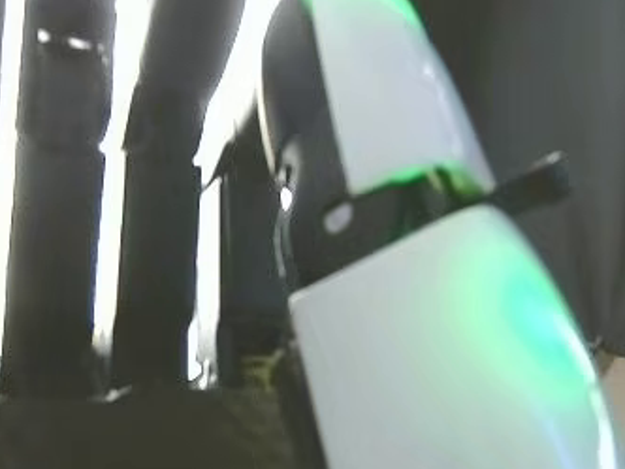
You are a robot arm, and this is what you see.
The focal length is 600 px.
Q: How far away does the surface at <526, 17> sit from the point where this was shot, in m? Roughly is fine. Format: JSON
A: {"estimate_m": 0.82}
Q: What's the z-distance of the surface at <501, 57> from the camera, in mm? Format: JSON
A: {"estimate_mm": 859}
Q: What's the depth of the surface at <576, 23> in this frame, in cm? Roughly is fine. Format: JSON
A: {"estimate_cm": 80}
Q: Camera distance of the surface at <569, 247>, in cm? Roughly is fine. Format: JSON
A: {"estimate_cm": 98}
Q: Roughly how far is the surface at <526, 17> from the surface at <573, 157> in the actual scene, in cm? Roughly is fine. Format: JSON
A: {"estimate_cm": 21}
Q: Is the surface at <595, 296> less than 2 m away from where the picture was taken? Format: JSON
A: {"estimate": true}
